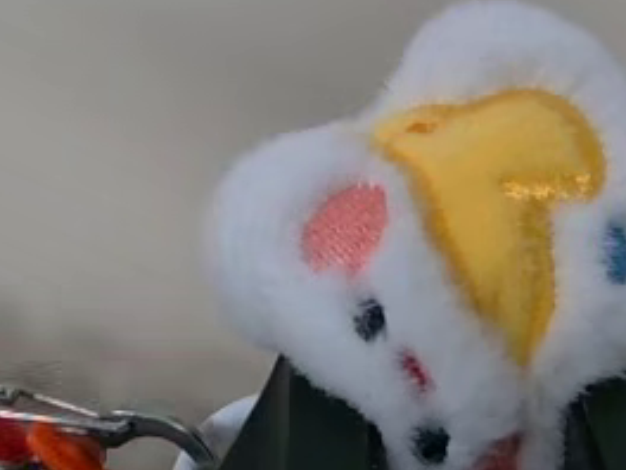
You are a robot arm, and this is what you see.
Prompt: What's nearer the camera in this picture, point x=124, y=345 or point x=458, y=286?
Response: Point x=458, y=286.

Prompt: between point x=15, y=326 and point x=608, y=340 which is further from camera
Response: Point x=15, y=326.

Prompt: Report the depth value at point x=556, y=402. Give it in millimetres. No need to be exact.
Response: 70 millimetres.

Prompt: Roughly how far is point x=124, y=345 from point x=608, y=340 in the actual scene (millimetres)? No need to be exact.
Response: 78 millimetres.

